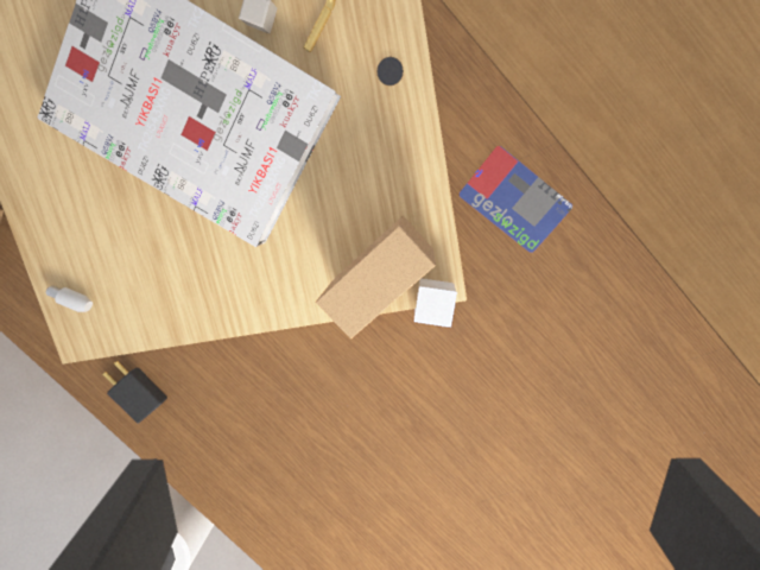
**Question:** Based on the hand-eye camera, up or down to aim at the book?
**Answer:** up

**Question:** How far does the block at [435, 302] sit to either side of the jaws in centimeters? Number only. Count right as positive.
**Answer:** 4.3

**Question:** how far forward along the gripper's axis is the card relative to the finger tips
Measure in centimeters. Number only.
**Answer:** 31.9

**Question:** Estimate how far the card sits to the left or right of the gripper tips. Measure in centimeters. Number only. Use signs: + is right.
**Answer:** 11.6

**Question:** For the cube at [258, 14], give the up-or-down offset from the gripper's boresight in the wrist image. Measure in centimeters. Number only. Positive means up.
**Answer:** 15.0

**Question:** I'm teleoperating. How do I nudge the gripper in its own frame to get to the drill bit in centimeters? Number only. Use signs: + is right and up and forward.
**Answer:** -5.3, 14.4, 34.4

